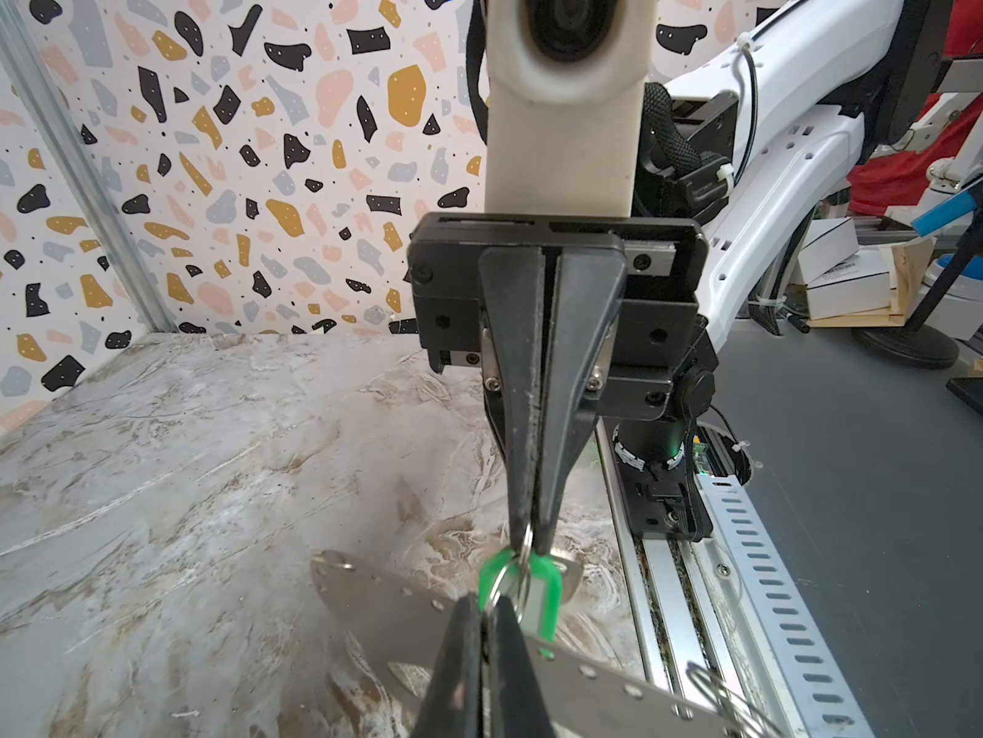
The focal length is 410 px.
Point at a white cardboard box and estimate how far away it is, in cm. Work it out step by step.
Position in the image: (851, 288)
Edge pixels: (844, 261), (853, 312)
Apparent span = √((853 − 844)² + (312 − 261)²) = 52 px
Actual span ≈ 7.2 cm
Distance = focal length × actual span / apparent span = 410 × 7.2 / 52 = 56.8 cm
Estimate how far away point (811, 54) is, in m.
0.268
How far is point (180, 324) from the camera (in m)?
0.754
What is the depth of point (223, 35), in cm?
52.5
